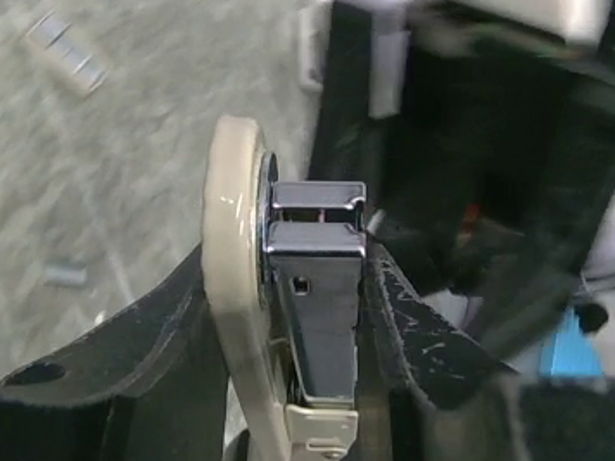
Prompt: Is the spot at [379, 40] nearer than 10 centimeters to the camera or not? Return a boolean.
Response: False

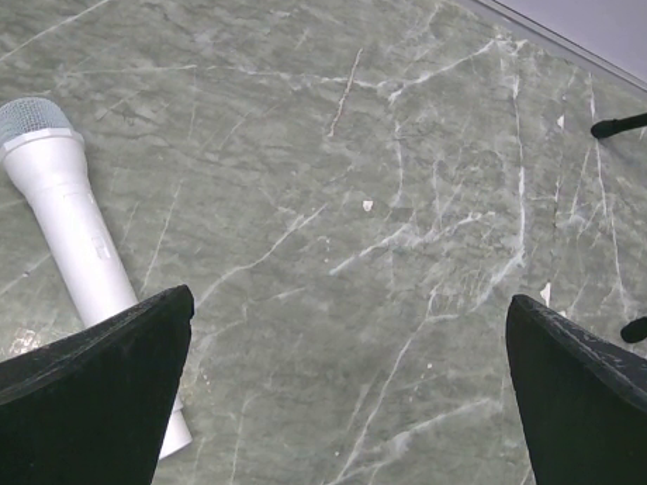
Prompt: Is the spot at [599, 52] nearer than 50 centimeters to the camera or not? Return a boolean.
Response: False

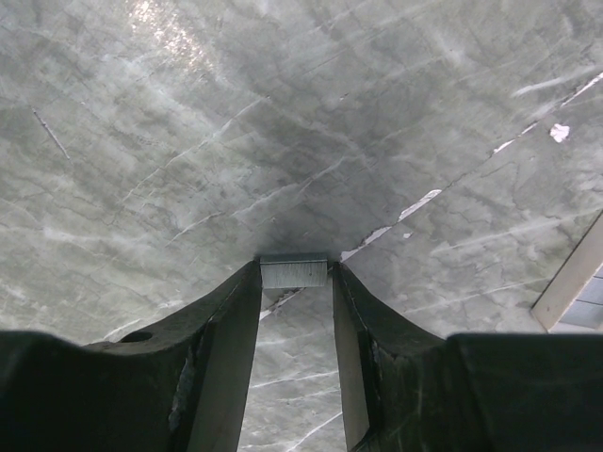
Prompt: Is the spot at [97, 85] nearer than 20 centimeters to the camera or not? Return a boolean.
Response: True

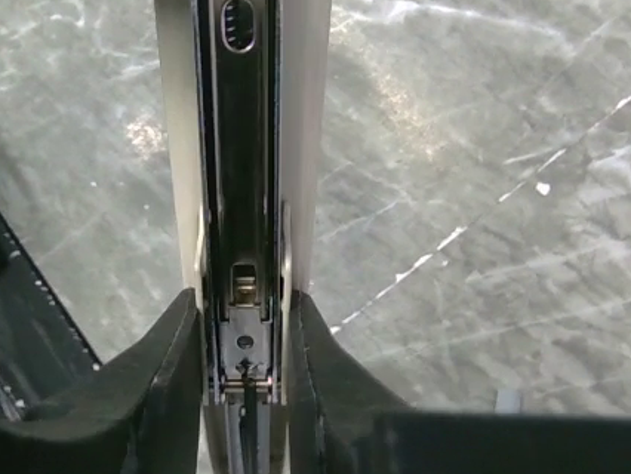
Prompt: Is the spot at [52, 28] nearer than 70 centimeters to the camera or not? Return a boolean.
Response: True

